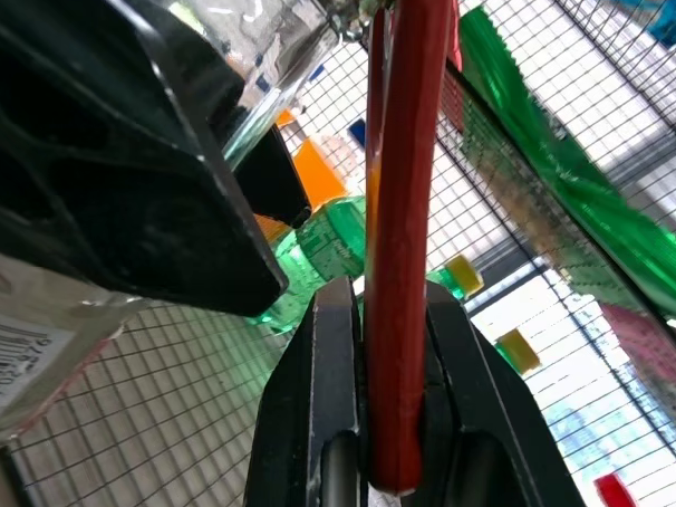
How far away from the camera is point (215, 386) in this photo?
0.264 meters

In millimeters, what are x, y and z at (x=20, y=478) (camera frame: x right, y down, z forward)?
(-110, 78, 148)

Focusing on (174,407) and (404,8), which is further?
(174,407)

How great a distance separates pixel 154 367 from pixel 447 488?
20.7cm

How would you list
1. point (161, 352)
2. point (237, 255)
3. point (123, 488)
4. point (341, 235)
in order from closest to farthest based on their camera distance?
point (237, 255) < point (123, 488) < point (161, 352) < point (341, 235)

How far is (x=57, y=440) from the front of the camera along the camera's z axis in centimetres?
16.7

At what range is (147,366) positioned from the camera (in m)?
0.228

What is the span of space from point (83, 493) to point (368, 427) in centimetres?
15.7

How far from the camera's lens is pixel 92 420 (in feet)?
0.607

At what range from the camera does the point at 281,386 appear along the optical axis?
0.214ft

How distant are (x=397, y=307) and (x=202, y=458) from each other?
0.205m

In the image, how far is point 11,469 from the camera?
147mm

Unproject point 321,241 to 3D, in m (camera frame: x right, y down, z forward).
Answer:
(-0.013, -0.009, 0.334)

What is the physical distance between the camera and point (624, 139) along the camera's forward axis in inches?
27.21

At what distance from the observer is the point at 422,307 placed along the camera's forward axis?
0.061 metres

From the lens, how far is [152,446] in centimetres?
20.2

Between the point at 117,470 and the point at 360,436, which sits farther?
the point at 117,470

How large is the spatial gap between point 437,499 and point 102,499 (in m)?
0.161

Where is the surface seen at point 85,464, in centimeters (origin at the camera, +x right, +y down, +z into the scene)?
(-10.0, 8.4, 17.1)

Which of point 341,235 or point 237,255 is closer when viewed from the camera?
point 237,255

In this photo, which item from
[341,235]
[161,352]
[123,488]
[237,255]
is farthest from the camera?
[341,235]

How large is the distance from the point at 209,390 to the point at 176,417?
0.033 metres

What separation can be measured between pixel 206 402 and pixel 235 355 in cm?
5.3
